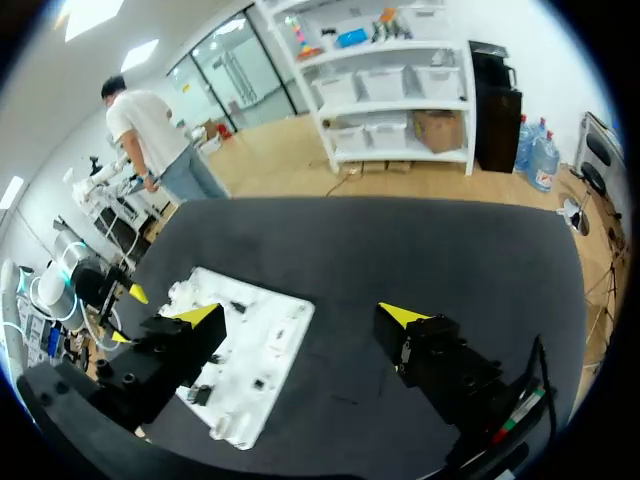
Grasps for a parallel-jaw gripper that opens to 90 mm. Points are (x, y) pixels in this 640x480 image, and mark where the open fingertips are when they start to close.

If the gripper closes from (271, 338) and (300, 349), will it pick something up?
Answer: Yes

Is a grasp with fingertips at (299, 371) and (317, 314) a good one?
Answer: No

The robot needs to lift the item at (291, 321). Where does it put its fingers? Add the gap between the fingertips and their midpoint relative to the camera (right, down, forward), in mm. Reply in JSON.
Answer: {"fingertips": [[282, 366], [300, 311]], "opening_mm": 82, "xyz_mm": [-23, 139, 257]}

